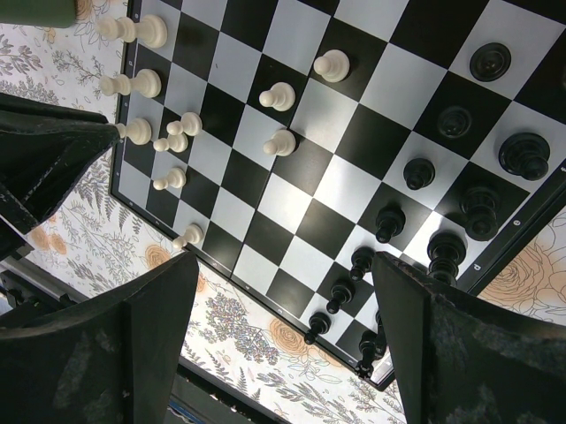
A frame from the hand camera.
So how far away from us is point (x=470, y=78) in this picture, in m? A rough figure will do. Answer in JSON.
Answer: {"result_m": 0.16}
Distance from camera to point (x=259, y=302) minus distance to point (x=195, y=49): what is it, in m? A rough figure will do. Answer in JSON.
Answer: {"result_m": 0.05}
Measure how far point (x=259, y=302) and point (x=179, y=212) are from each other. (Unit: m) A rough figure will do. Answer in JSON.
Answer: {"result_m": 0.10}
Hey, which is nearer the camera, point (x=434, y=25) or point (x=91, y=212)? Answer in JSON.
Answer: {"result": "point (x=434, y=25)"}
What's the 3D distance point (x=195, y=49) to point (x=91, y=212), in m? A rough figure will do. Answer in JSON.
Answer: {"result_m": 0.23}
Let me know the depth of point (x=179, y=212). (Unit: m) A rough figure will do. Answer in JSON.
Answer: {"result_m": 0.28}
